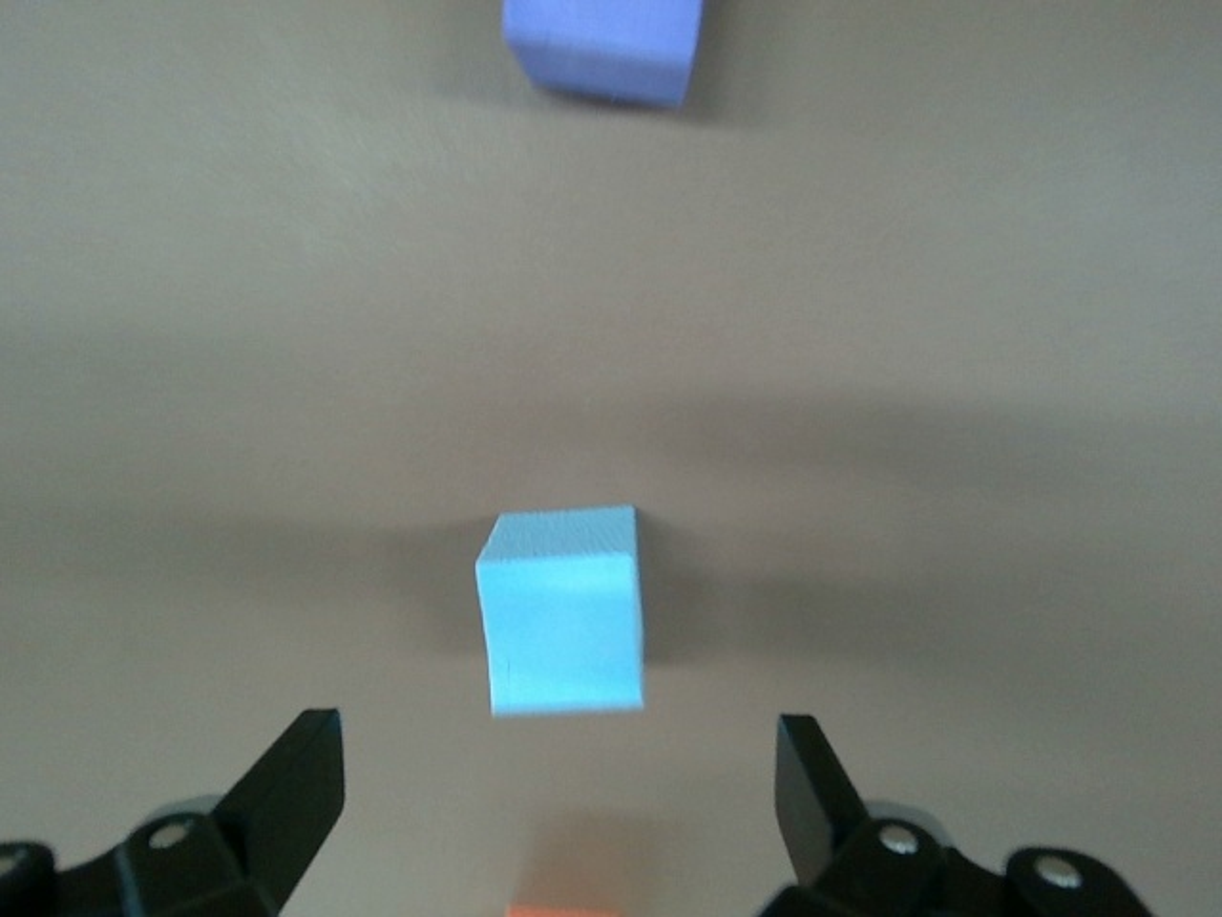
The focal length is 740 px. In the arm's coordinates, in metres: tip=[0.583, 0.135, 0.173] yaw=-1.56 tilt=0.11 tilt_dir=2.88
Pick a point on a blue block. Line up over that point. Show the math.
Blue block: at (558, 581)
Going straight down, the gripper lands at: (593, 551)
Gap right in the image ~ -0.013 m
Gap up in the image ~ -0.010 m
Image right, in the arm's axes = (cos(yaw), sin(yaw)) = (cos(-1.56), sin(-1.56)) = (0.011, -1.000)
Image up, in the arm's axes = (-sin(yaw), cos(yaw)) = (1.000, 0.011)
Move = gap right * image right + gap up * image up = -0.013 * (0.011, -1.000) + (-0.010) * (1.000, 0.011) = (-0.010, 0.013) m
Target = tip + move = (0.583, 0.135) + (-0.010, 0.013) = (0.573, 0.148) m
Distance to move = sqrt((-0.010)**2 + 0.013**2) = 0.016 m
Lined up to begin with (within 0.02 m)? 0.016 < 0.02, so yes
